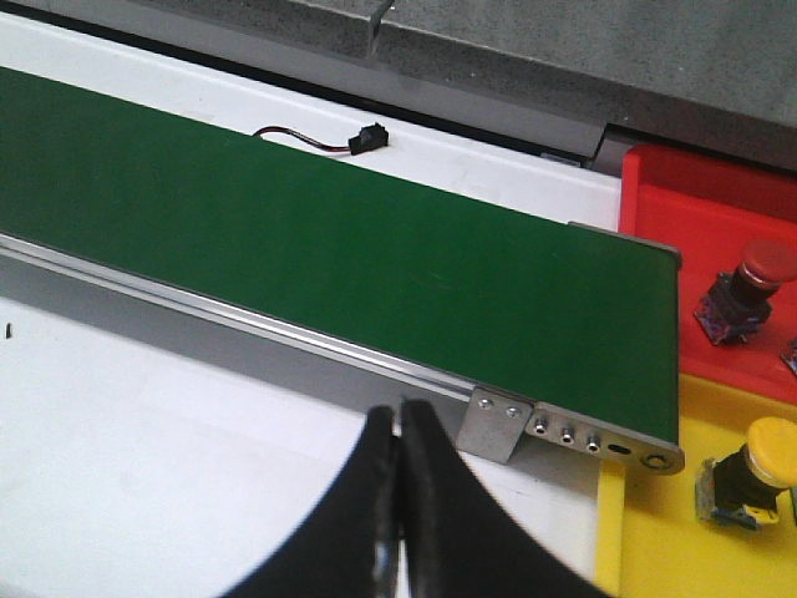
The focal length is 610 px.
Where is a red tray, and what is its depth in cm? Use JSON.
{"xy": [699, 204], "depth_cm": 56.4}
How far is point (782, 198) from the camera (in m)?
0.545
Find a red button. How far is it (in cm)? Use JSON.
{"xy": [770, 261], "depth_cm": 40.9}
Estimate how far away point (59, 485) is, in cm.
34.6
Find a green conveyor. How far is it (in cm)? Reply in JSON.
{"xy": [527, 305], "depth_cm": 37.5}
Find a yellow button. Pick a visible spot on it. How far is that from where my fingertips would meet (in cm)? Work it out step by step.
Where the fingertips would meet: at (410, 453), depth ≈ 11.7 cm
Yellow button: at (770, 435), depth ≈ 32.3 cm
Ahead = object depth - fingertip depth = 32.3 - 11.7 = 20.6 cm
Right of the fingertips ≈ 19.3 cm
Down from the fingertips ≈ 4.7 cm
Straight-line distance = sqrt(ahead^2 + right^2 + down^2) = sqrt(20.6^2 + 19.3^2 + 4.7^2) = 28.6 cm
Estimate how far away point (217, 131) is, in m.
0.455
